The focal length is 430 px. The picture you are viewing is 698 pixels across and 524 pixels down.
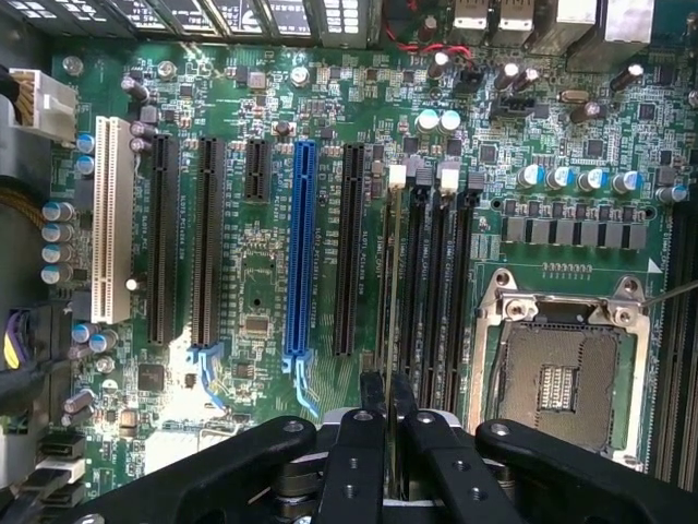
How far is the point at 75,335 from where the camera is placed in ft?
0.607

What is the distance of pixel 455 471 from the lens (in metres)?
0.083

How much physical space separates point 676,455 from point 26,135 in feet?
1.034

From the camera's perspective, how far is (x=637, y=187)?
0.602 feet

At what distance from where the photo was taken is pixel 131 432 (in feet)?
0.635

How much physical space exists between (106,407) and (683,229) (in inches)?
10.53

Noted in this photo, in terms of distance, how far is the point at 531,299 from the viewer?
0.606 feet

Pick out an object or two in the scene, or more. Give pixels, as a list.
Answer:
- ram (392, 295)

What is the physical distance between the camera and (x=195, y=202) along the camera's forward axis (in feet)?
0.603

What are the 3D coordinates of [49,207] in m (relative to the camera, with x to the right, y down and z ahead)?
(-0.127, -0.025, 0.181)

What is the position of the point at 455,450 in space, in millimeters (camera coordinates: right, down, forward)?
(23, 40, 92)

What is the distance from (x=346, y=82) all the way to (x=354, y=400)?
139 mm

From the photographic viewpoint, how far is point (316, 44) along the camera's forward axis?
0.599ft

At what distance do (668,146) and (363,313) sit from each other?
0.491 ft

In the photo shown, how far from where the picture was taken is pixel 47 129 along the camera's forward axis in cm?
17.0

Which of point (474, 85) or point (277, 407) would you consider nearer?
point (474, 85)
